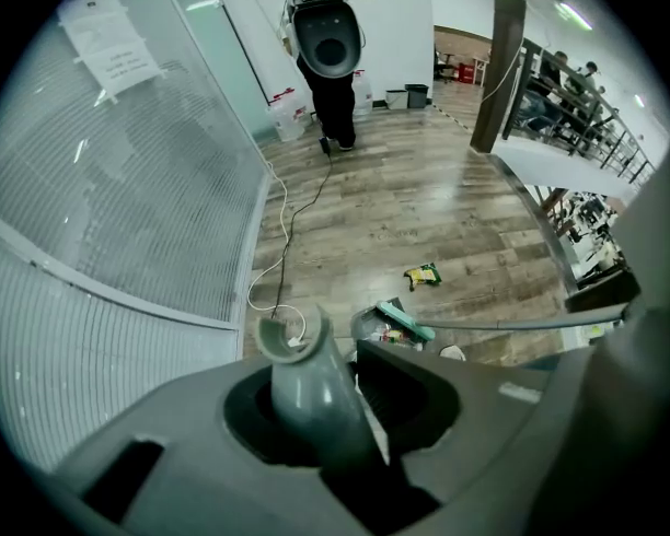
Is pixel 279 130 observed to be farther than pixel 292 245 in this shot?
Yes

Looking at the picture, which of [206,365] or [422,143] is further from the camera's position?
[422,143]

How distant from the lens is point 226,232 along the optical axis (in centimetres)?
87.7

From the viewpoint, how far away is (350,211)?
104.2 centimetres

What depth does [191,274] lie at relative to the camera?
24.65 inches

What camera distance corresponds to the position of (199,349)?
60.3cm

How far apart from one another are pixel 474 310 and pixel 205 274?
134.1 centimetres

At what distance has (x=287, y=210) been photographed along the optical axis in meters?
1.178

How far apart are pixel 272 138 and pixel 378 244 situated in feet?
7.430

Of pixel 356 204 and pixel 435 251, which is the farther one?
pixel 356 204

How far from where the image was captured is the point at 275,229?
1.130m

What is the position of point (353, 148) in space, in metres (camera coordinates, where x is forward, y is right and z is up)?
(1.356, 0.174, 1.134)

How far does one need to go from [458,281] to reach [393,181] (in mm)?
807

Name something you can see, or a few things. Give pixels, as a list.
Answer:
- person (332, 105)

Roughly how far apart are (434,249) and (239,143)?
4.969 ft

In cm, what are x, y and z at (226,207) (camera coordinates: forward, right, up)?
(87.7, -67.2, 37.4)

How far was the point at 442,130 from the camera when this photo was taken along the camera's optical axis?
1267 millimetres

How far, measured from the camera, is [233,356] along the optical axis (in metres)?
0.778
